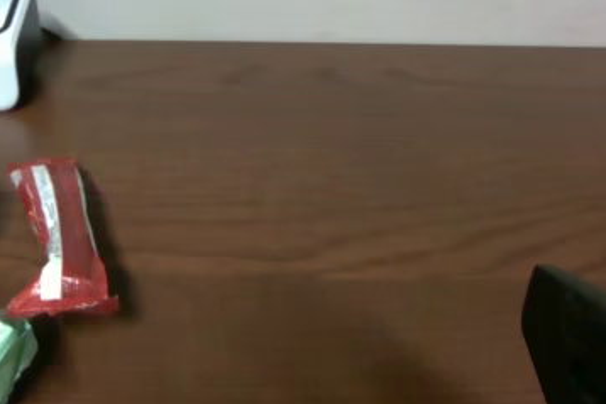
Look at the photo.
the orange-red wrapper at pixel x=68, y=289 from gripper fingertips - 20.4 centimetres.
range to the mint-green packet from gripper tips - 17.7 centimetres.
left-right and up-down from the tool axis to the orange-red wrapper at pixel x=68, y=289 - Left by 8.5 centimetres and down by 11.8 centimetres.
